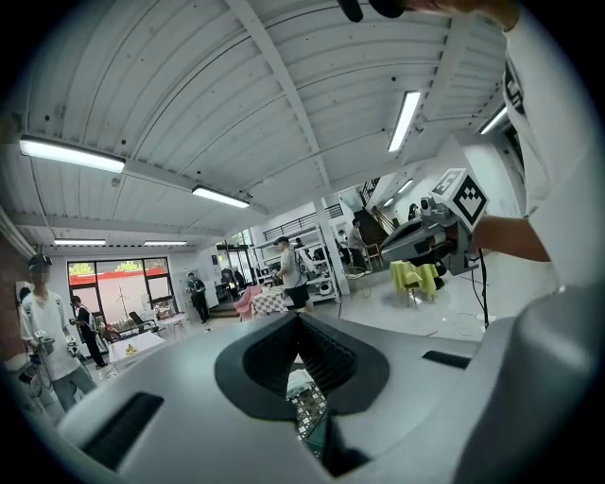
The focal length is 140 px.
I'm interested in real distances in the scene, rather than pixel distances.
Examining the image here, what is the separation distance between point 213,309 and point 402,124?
22.213 feet

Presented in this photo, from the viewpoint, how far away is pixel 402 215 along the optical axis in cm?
413.7

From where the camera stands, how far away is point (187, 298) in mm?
3979

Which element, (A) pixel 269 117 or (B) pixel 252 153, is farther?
(B) pixel 252 153

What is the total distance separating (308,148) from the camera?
2.129 m

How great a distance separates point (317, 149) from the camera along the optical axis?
6.352ft

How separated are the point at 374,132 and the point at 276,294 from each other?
3.261 metres

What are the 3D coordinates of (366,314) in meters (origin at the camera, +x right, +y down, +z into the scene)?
(1.097, 1.204, 2.111)

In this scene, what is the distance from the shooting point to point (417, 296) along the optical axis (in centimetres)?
193.9

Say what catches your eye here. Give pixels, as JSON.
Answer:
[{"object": "cloth", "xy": [309, 408]}]

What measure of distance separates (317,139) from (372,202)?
10.425ft

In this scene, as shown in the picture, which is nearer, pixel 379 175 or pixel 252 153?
pixel 252 153

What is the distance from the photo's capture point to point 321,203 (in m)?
3.651

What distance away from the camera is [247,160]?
198.2 centimetres

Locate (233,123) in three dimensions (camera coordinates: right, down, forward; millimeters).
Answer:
(-770, -1382, 1281)

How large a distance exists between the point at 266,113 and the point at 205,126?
0.706m

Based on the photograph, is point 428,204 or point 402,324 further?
point 402,324

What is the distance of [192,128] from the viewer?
1.098 m
